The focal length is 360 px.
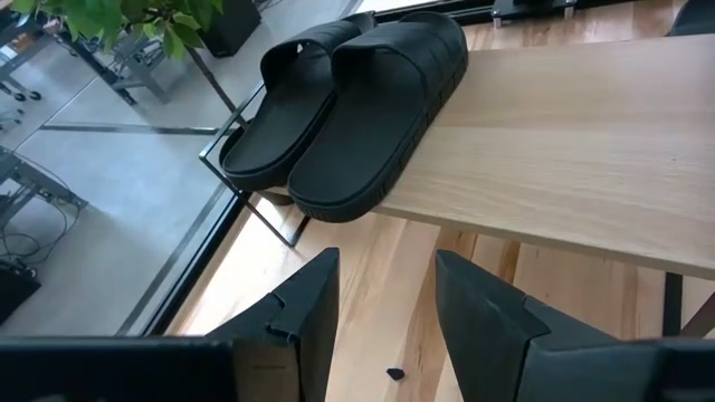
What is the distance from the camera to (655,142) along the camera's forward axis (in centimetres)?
22.6

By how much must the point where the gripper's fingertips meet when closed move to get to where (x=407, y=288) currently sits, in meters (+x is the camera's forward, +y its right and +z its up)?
(0.283, 0.041, -0.073)

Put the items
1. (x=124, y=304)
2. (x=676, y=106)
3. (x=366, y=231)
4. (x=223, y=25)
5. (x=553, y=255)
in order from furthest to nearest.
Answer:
1. (x=223, y=25)
2. (x=124, y=304)
3. (x=366, y=231)
4. (x=553, y=255)
5. (x=676, y=106)

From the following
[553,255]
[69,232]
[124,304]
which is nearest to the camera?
[553,255]

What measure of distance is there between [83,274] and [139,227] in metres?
0.385

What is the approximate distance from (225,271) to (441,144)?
1.191 ft

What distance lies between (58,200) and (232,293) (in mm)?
2749

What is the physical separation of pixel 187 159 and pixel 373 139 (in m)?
2.417

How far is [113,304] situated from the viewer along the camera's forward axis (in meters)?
1.797

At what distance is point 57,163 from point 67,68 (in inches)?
60.07

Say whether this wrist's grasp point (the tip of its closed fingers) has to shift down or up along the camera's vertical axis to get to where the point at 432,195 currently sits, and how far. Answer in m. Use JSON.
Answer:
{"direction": "up", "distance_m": 0.025}

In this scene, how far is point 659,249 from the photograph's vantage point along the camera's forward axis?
0.189 metres

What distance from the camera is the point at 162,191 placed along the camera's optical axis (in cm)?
225.6

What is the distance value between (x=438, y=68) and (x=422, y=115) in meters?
0.047

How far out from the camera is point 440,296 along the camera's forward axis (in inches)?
3.76

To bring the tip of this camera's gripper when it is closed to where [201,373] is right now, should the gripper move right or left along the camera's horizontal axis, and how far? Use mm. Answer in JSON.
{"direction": "left", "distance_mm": 26}

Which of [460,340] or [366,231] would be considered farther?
[366,231]

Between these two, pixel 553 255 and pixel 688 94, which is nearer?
pixel 688 94

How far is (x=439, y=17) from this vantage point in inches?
13.19

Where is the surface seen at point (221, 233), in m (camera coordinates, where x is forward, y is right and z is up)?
(0.547, -0.209, -0.045)

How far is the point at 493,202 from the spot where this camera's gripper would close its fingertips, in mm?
158

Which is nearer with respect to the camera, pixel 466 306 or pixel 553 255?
pixel 466 306

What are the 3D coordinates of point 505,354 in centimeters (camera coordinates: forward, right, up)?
(6.6, 2.7, -2.8)

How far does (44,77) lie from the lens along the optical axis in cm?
395.9

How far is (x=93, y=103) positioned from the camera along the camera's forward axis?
3.594m

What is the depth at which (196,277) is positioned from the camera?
51.4 cm

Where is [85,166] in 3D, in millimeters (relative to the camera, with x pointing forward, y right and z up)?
(2884, -2212, 300)
